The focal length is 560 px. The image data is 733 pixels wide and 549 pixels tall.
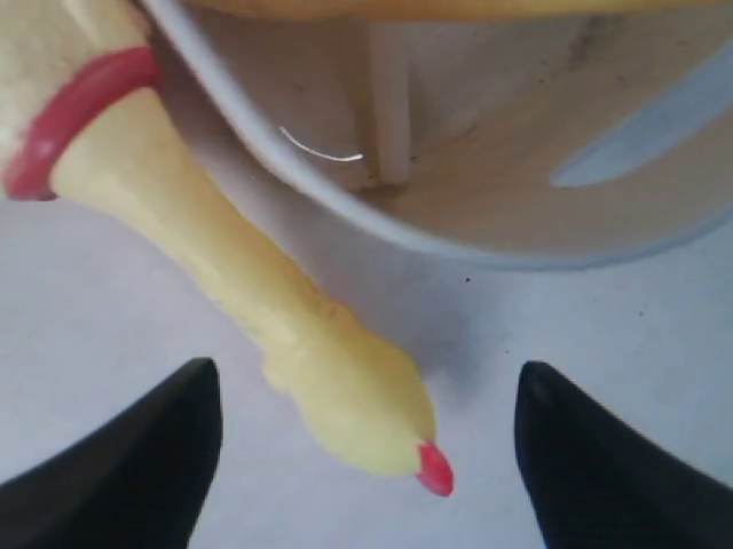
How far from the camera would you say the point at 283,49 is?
0.207 meters

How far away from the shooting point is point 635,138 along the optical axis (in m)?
0.237

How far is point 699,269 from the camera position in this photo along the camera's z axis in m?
0.249

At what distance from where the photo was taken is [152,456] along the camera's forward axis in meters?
0.086

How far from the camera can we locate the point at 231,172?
202mm

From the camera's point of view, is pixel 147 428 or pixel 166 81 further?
pixel 166 81

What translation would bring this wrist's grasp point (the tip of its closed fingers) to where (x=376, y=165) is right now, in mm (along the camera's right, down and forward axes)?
(3, -64, 98)

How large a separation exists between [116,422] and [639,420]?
229 mm

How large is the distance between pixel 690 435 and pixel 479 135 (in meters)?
0.165

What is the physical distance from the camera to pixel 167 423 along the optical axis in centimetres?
9.1

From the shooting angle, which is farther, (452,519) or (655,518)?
(452,519)

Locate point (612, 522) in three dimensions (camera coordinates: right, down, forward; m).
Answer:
(0.034, 0.038, 0.078)

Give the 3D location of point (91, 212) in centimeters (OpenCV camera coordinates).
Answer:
(-9.3, -1.3, 19.4)

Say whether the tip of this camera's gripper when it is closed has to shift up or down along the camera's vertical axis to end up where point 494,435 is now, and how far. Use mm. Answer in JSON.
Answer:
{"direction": "down", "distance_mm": 44}

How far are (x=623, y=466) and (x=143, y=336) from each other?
16.5 centimetres

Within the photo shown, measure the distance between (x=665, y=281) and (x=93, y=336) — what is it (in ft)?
0.753

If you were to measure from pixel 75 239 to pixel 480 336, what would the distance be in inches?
6.06

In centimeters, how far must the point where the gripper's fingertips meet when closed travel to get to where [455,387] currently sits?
11.4

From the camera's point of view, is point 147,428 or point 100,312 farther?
point 100,312

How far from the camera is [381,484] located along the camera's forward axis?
222mm

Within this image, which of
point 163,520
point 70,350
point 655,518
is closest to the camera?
point 655,518

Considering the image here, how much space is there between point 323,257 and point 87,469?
0.457 feet

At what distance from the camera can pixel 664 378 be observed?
0.248m

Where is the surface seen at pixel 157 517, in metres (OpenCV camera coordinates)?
(-0.032, 0.042, 0.089)

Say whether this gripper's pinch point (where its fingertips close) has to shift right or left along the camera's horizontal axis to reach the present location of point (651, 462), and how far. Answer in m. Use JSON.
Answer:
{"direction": "right", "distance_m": 0.038}

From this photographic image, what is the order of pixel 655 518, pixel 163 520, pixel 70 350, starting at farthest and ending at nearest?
1. pixel 70 350
2. pixel 163 520
3. pixel 655 518

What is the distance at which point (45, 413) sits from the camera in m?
0.194
